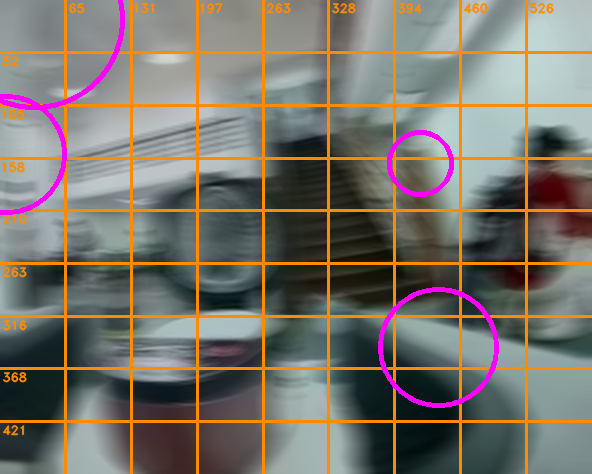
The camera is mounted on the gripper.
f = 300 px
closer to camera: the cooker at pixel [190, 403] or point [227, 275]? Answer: The cooker at pixel [190, 403]
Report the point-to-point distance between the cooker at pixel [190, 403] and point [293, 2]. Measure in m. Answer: Approx. 7.32 m
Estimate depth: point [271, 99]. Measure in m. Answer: Approx. 6.19 m
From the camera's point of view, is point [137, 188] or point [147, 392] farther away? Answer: Point [137, 188]
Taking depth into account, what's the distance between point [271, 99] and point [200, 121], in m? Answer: Approx. 1.69 m
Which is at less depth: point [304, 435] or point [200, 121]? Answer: Point [304, 435]
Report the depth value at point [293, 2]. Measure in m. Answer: Approx. 5.39 m
